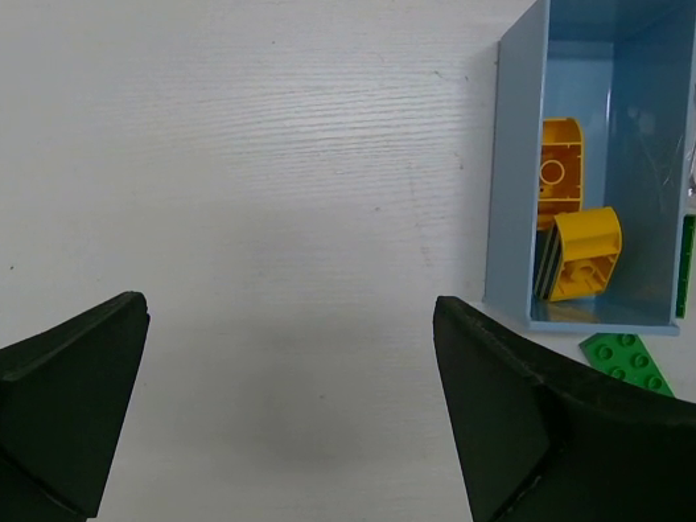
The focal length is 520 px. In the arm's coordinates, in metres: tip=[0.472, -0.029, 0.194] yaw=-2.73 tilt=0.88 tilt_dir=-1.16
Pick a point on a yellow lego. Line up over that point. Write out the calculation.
Yellow lego: pixel (581, 253)
Spot straight below the gripper: (299, 272)
Error right in the picture ~ 0.151 m
Error up in the picture ~ 0.014 m
Picture right, in the arm's axes = (cos(yaw), sin(yaw)) = (cos(-2.73), sin(-2.73)) = (-0.916, -0.400)
Picture up, in the arm's axes = (-sin(yaw), cos(yaw)) = (0.400, -0.916)
Move = error right * picture right + error up * picture up = 0.151 * (-0.916, -0.400) + 0.014 * (0.400, -0.916) = (-0.133, -0.073) m
Target = tip + move = (0.472, -0.029) + (-0.133, -0.073) = (0.339, -0.102) m
Length of the move = sqrt((-0.133)**2 + (-0.073)**2) = 0.152 m
Already lined up (within 0.02 m)? 0.152 >= 0.02, so no
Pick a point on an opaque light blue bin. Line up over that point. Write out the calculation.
Opaque light blue bin: pixel (604, 57)
Spot straight below the gripper: (299, 272)
Error right in the picture ~ 0.185 m
Error up in the picture ~ 0.133 m
Picture right, in the arm's axes = (cos(yaw), sin(yaw)) = (cos(-2.73), sin(-2.73)) = (-0.916, -0.400)
Picture up, in the arm's axes = (-sin(yaw), cos(yaw)) = (0.400, -0.916)
Move = error right * picture right + error up * picture up = 0.185 * (-0.916, -0.400) + 0.133 * (0.400, -0.916) = (-0.116, -0.196) m
Target = tip + move = (0.472, -0.029) + (-0.116, -0.196) = (0.356, -0.225) m
Length of the move = sqrt((-0.116)**2 + (-0.196)**2) = 0.228 m
Already lined up (within 0.02 m)? 0.228 >= 0.02, so no
